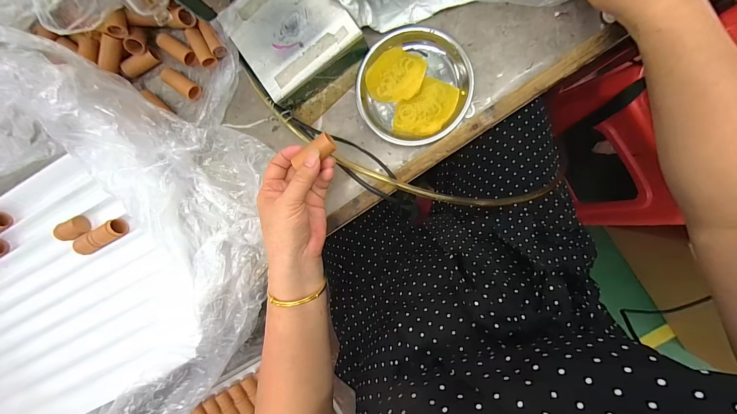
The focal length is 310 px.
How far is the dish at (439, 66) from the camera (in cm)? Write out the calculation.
Edges: (414, 25), (414, 146)
Real size ≈ 14.3 cm
Size in pixels = 146 − 25 = 121 px
Depth = focal length × real size ÷ size in pixels = 310 × 14.3 ÷ 121 = 36.6 cm
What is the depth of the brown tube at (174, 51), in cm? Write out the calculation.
Edges: (156, 35), (196, 63)
Real size ≈ 6.2 cm
Size in pixels = √((196 − 156)² + (63 − 35)²) = 49 px
Depth = focal length × real size ÷ size in pixels = 310 × 6.2 ÷ 49 = 39.2 cm
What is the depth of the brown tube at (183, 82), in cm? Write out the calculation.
Edges: (161, 71), (199, 96)
Real size ≈ 6.0 cm
Size in pixels = √((199 − 161)² + (96 − 71)²) = 45 px
Depth = focal length × real size ÷ size in pixels = 310 × 6.0 ÷ 45 = 41.3 cm
